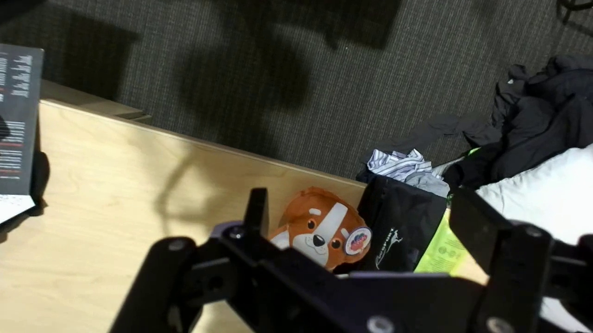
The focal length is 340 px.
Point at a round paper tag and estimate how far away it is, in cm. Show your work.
Pixel: (359, 238)
Opposite edges: (345, 251), (369, 229)
Size in the image = √((369 − 345)² + (251 − 229)²) = 33 px
Physical size ≈ 3.5 cm
Distance from the camera = focal length × physical size / size in the image = 340 × 3.5 / 33 = 36.1 cm
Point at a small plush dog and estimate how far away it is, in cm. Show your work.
Pixel: (324, 229)
Opposite edges: (286, 209), (364, 255)
Size in the image = √((364 − 286)² + (255 − 209)²) = 91 px
Physical size ≈ 9.9 cm
Distance from the camera = focal length × physical size / size in the image = 340 × 9.9 / 91 = 37.0 cm
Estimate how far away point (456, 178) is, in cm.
113.5
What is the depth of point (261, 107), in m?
1.160
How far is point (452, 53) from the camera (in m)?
1.174
